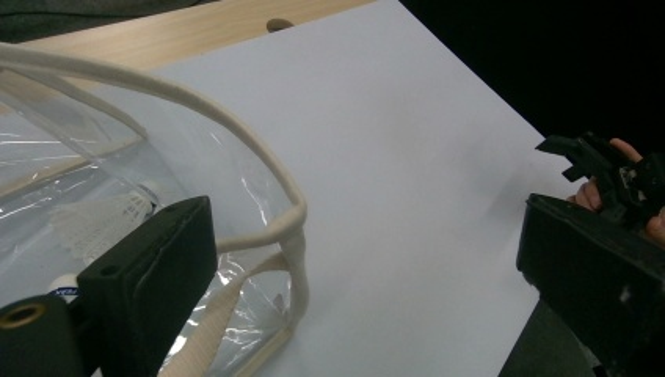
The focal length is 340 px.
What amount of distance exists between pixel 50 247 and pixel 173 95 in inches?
8.70

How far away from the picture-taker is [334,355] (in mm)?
309

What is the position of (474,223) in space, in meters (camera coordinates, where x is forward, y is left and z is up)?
(0.439, -0.183, -0.045)

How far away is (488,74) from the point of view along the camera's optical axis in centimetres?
87.5

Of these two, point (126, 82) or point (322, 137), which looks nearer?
point (126, 82)

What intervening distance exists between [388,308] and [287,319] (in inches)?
4.18

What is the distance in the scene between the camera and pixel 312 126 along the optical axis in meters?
0.428

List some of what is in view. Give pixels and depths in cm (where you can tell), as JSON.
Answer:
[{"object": "cord handle", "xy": [193, 343]}, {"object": "shuttlecock", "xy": [102, 219], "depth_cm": 29.9}]

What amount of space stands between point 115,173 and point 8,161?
81 mm

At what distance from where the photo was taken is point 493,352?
364 millimetres

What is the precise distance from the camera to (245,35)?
1.613 ft

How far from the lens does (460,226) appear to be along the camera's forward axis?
0.429 metres

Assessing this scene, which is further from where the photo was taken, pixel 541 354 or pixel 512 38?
pixel 512 38

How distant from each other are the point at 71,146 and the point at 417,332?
378mm

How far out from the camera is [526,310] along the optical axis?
40.3 cm

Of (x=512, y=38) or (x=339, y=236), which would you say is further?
(x=512, y=38)

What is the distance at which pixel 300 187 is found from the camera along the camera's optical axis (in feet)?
1.246

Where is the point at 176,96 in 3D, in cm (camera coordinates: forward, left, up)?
(15.3, 7.1, 4.2)
